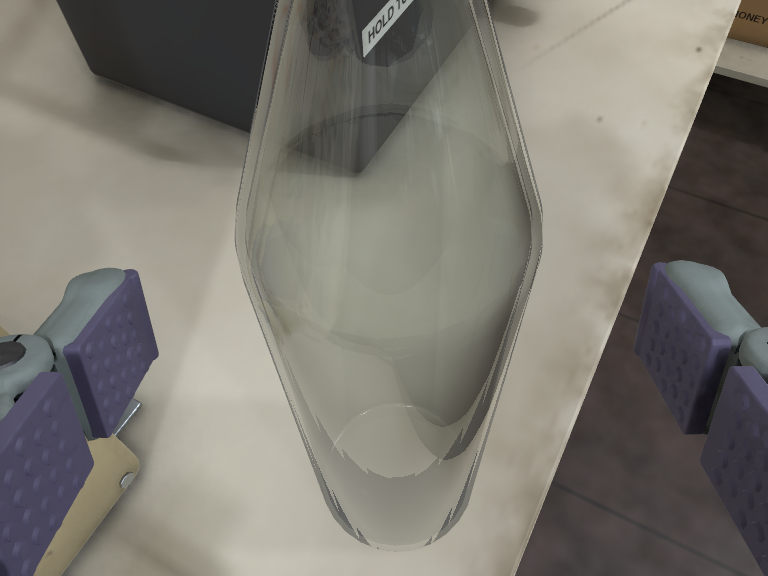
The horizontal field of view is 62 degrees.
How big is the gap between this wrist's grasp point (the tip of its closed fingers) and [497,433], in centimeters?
15.1

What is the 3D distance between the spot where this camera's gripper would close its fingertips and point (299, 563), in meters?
0.15

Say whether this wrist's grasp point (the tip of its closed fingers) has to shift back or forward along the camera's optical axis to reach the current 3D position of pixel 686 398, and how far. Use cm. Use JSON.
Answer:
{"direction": "back", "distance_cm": 2.2}

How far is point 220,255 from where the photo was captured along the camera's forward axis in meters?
0.33

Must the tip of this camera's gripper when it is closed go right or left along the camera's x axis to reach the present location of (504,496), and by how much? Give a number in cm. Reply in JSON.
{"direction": "right", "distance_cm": 4.6}

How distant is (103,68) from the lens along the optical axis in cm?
39.5

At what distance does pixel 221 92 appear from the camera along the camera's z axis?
35.5cm

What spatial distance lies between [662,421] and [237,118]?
1098 mm

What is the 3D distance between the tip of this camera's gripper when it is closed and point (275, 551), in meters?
0.15

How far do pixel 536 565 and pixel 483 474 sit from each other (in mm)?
929

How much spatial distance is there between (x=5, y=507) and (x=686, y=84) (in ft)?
1.36

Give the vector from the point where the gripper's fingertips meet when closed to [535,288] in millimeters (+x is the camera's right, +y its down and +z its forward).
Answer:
(72, -4, 172)

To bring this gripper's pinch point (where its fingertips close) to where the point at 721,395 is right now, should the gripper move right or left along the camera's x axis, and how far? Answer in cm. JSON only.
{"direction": "right", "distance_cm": 5.4}

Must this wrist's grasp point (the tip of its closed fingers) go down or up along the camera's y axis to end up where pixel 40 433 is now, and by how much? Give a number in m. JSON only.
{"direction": "down", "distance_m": 0.018}

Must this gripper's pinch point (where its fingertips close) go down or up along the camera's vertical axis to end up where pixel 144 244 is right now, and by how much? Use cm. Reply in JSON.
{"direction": "up", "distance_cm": 2.7}

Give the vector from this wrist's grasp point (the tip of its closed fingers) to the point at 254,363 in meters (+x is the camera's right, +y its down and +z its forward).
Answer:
(-0.061, 0.030, 0.154)

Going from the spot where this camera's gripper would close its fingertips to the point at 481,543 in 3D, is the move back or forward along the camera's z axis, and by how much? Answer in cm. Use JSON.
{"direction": "forward", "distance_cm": 10.8}

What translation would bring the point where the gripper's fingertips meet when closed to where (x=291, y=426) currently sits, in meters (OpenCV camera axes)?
(-0.042, 0.055, 0.136)

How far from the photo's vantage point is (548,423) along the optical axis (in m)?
0.27

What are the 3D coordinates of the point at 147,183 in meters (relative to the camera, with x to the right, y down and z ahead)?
(-0.132, -0.058, 0.358)
